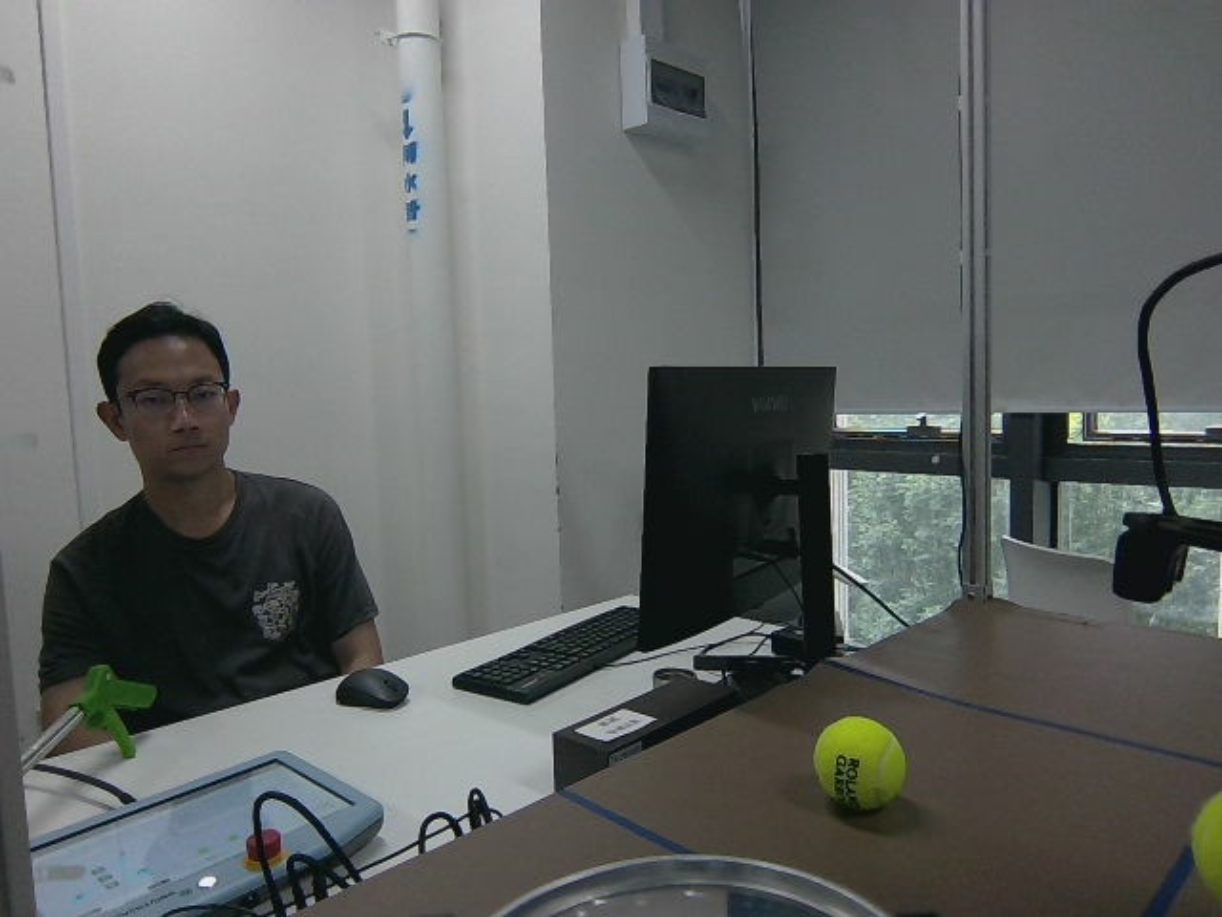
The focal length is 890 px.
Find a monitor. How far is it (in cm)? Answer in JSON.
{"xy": [736, 535], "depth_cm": 111.8}
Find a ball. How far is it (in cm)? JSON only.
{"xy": [860, 753], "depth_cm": 66.9}
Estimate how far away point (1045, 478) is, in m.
2.575
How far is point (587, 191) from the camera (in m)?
2.362
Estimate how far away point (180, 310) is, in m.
1.341
